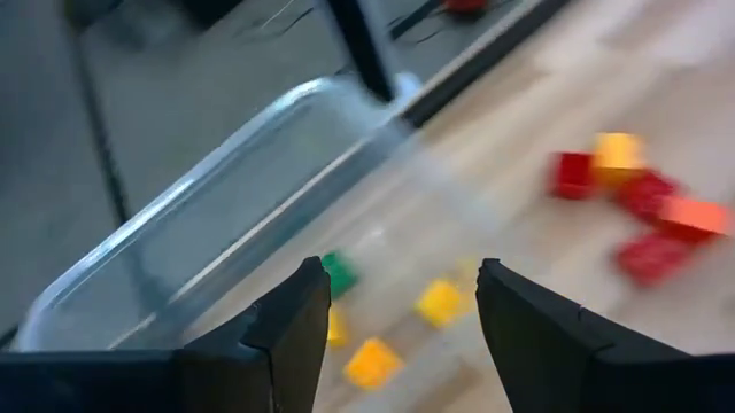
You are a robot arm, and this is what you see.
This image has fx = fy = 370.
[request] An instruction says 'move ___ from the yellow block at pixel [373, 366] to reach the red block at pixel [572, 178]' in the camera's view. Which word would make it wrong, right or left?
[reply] left
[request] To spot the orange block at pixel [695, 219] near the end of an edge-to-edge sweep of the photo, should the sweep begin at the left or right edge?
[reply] left
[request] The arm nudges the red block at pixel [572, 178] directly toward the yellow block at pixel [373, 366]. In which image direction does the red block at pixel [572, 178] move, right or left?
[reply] left
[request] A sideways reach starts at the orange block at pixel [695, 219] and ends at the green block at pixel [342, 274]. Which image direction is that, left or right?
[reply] left
